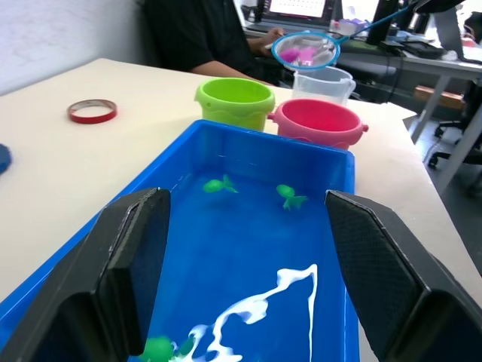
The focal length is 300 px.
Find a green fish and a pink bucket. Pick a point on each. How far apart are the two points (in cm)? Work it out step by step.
Green fish: at (287, 191), depth: about 36.8 cm
Pink bucket: at (320, 122), depth: about 45.2 cm
Offset in the image plane: about 12.1 cm
Depth offset = 45.2 - 36.8 = 8.4 cm
Straight-line distance = sqrt(offset in the image plane^2 + depth offset^2) = sqrt(12.1^2 + 8.4^2) = 14.7 cm
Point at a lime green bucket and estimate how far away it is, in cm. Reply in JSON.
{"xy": [251, 105], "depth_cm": 41.6}
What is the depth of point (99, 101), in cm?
58.5
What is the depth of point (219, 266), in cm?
27.6
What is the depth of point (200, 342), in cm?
21.7
